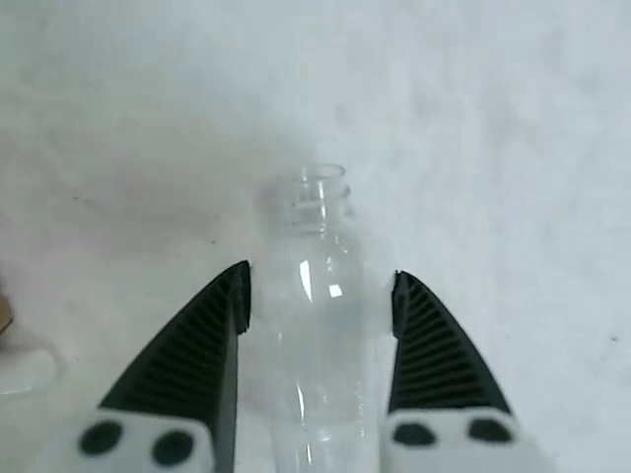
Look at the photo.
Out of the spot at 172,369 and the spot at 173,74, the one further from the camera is the spot at 173,74.
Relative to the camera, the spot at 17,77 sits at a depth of 0.128m.
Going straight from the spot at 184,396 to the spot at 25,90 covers 0.104m.
